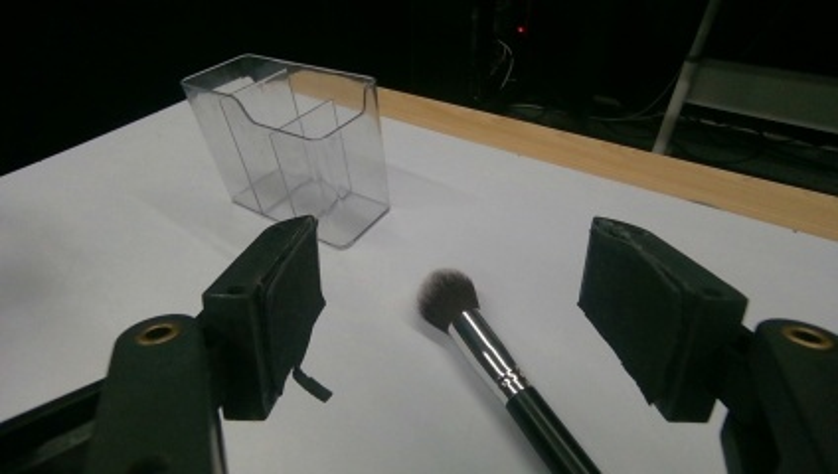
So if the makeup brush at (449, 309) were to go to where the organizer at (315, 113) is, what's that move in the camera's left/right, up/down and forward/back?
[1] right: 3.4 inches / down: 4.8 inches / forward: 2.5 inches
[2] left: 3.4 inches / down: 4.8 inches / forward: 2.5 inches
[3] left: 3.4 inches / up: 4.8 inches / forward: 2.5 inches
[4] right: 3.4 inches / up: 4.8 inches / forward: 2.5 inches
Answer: 3
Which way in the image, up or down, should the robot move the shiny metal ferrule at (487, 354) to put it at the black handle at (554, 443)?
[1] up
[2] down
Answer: 2
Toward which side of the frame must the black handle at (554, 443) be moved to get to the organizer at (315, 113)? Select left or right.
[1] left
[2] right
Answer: 1
